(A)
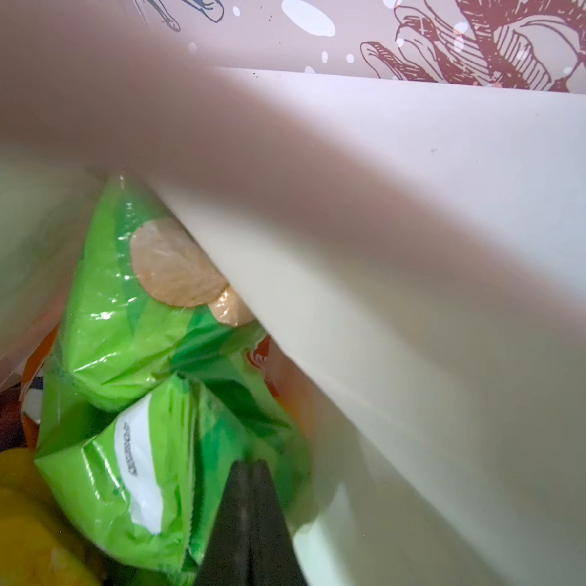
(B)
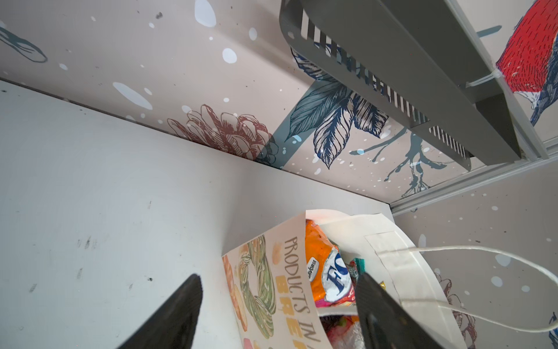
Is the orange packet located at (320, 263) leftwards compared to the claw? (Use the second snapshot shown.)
no
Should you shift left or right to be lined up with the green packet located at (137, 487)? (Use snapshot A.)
left
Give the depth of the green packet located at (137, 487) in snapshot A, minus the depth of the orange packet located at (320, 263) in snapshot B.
-59 millimeters
